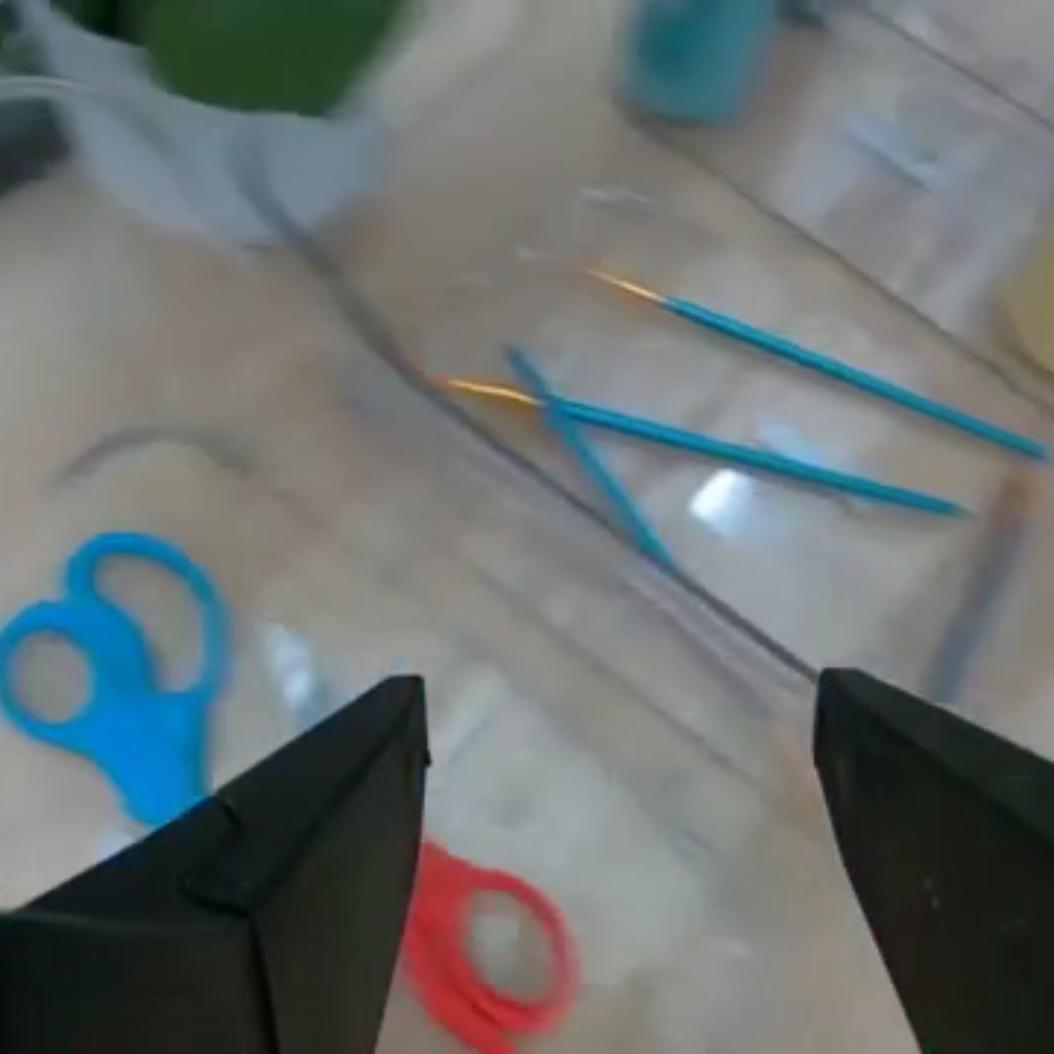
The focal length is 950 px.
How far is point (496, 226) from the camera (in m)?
0.32
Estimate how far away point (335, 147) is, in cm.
28.2
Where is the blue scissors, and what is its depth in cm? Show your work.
Pixel: (139, 727)
Endpoints: (72, 751), (210, 576)
Size in pixels = sqrt((210 - 72)^2 + (751 - 576)^2) = 223 px
True size: about 5.5 cm
Distance = focal length * true size / size in pixels = 950 * 5.5 / 223 = 23.4 cm
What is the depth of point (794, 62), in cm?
36.9
